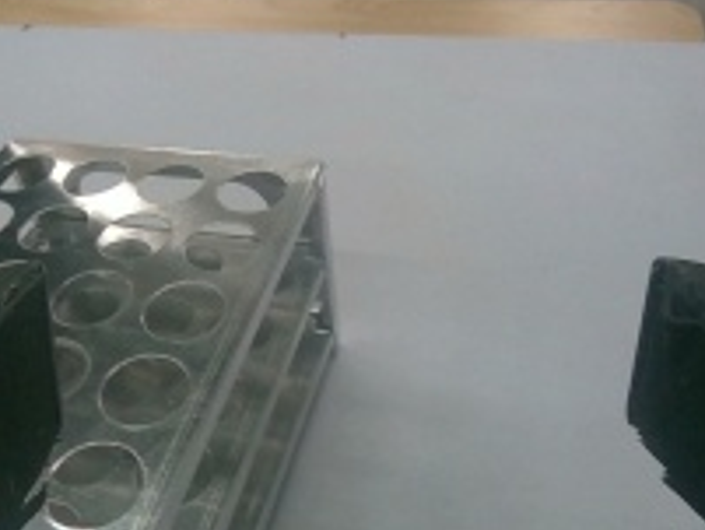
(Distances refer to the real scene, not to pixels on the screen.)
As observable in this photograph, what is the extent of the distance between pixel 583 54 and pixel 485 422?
0.802ft

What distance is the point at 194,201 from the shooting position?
7.96 inches

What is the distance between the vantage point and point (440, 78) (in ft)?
1.307

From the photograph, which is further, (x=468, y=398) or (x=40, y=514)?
(x=468, y=398)

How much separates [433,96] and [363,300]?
14.7 cm

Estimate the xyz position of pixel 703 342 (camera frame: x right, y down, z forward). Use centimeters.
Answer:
(3.9, 0.9, 8.9)

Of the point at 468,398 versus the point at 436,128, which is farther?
the point at 436,128

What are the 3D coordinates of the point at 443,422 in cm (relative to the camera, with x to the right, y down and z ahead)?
(2.8, 4.9, 23.8)

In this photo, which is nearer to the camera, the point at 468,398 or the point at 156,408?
the point at 156,408

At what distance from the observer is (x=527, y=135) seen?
356 mm

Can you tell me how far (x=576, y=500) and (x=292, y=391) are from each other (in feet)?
0.284

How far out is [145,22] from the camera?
1.698ft

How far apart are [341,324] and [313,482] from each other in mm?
65

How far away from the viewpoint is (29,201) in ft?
0.673

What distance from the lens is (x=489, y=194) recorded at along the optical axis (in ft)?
1.061

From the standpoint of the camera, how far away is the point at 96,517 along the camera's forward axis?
0.132m

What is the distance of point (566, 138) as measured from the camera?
35.2 centimetres

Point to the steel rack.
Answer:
(145, 349)
